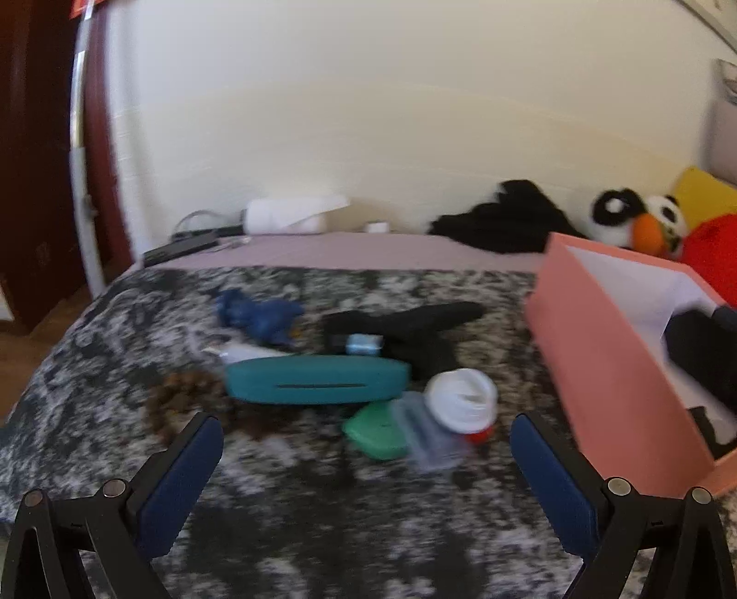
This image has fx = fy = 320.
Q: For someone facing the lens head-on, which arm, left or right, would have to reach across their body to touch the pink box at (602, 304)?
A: right
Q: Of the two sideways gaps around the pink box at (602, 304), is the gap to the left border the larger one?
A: yes
